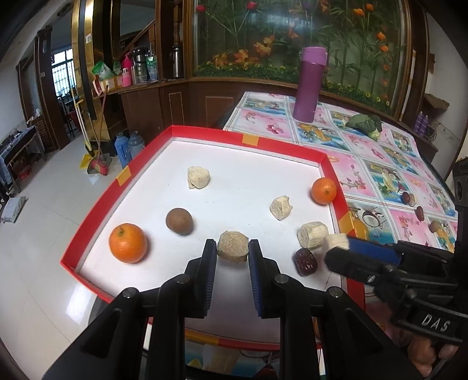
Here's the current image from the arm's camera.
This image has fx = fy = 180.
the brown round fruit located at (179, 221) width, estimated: 2.5cm
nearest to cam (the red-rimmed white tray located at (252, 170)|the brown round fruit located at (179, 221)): the brown round fruit
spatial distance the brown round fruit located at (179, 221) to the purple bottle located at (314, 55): 45.1cm
